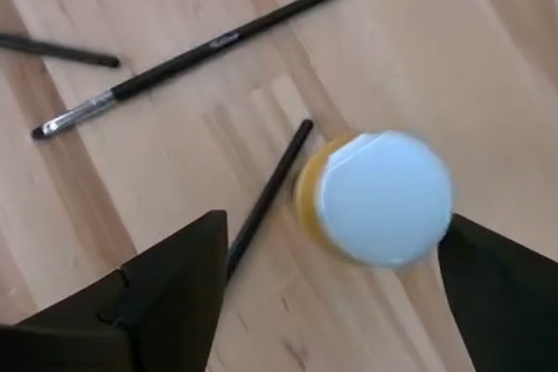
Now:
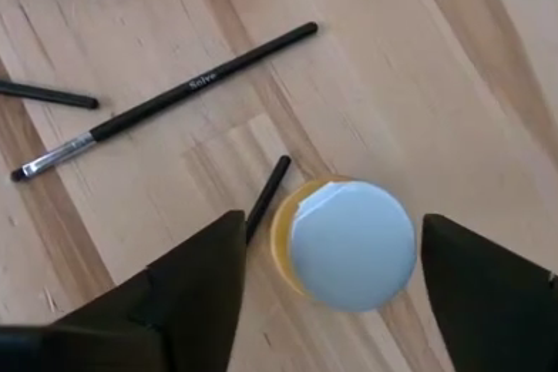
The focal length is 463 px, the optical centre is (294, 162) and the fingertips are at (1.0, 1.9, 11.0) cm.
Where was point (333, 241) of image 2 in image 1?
[364, 197]
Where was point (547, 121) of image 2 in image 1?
out of view
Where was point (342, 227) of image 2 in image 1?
[374, 182]
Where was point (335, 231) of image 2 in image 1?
[366, 187]
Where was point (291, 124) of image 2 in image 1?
[313, 87]
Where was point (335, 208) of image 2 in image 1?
[368, 160]
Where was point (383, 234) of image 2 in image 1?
[417, 191]
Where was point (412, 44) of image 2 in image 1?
[442, 6]
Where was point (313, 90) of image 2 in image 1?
[338, 52]
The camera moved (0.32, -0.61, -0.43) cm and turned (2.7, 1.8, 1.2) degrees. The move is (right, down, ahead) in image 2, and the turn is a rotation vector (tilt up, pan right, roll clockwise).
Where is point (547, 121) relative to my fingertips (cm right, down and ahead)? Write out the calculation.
Same point in image 1: out of view, so can't triangulate
Depth ≈ 20.9 cm
Right of the camera = (x - centre x) * depth / focal length = (547 - 294) * 20.9 / 463 = 11.4 cm
Down from the camera = (y - centre y) * depth / focal length = (121 - 162) * 20.9 / 463 = -1.9 cm
Offset = (right, down, depth) - fingertips = (11.4, -1.9, 20.9) - (1.0, 1.9, 11.0) = (10.4, -3.8, 9.9) cm
Between the fingers? no
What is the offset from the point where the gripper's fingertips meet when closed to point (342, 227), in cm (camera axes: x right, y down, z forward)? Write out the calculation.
Same point in image 1: (374, 182)
Lens distortion: small
With the camera's turn undone = (374, 182) rotated by (-2.7, -1.8, -1.2) degrees = (360, 202)
Shift in y = 202 - 227 = -25 px
Pixels from centre = 202 - 162 = 40 px
Depth = (focal length * move down - pixels from centre * move ahead) / shift = (463 * (-0.61) - 40 * (-0.43)) / (-25) = (-282.43 - (-17.2)) / (-25) = -265.23 / (-25) = 10.6 cm
Right of the camera = (x - centre x) * depth / focal length = (342 - 294) * 10.6 / 463 = 1.1 cm
Down from the camera = (y - centre y) * depth / focal length = (227 - 162) * 10.6 / 463 = 1.5 cm
Offset = (right, down, depth) - fingertips = (1.1, 1.5, 10.6) - (1.0, 1.9, 11.0) = (0.1, -0.4, -0.4) cm
Between the fingers? yes
